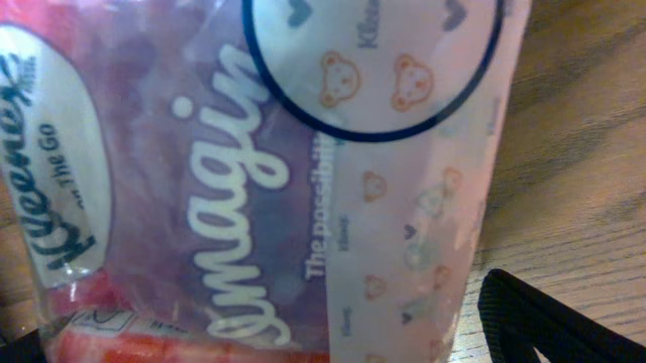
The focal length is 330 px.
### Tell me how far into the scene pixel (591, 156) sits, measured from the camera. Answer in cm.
9.0 centimeters

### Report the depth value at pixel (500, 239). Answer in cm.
10.1 centimeters

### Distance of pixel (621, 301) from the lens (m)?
0.102 meters

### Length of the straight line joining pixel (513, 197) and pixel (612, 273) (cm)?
4.1 centimeters

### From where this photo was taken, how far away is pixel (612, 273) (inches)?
3.9 inches

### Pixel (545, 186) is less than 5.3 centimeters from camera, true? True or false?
false

